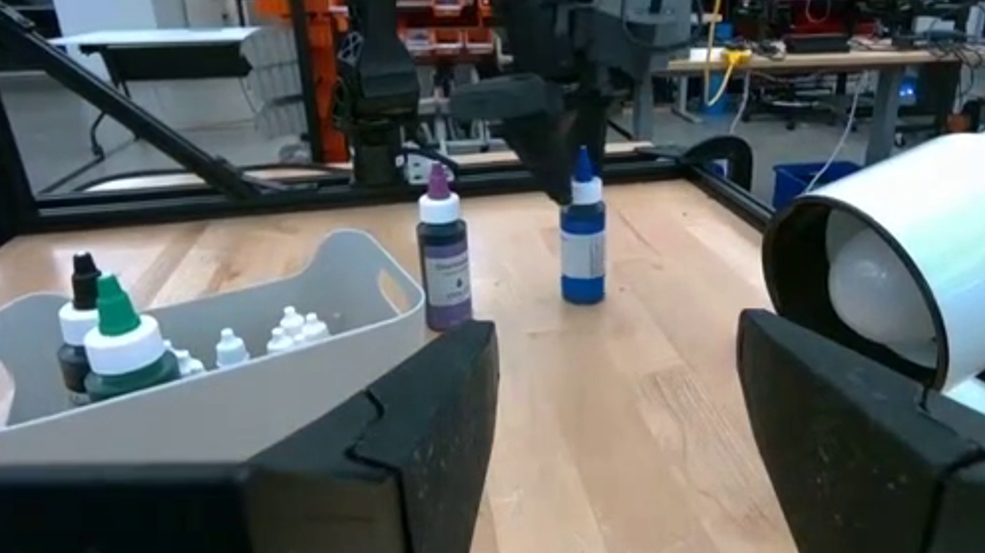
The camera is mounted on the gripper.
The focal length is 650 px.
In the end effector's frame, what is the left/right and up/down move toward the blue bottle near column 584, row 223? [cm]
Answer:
right: 0.7 cm, down: 11.6 cm
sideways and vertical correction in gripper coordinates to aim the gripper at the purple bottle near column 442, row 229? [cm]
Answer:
left: 9.1 cm, down: 10.3 cm
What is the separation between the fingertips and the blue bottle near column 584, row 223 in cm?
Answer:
37.8 cm
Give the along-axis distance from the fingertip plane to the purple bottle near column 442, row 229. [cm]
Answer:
31.3 cm
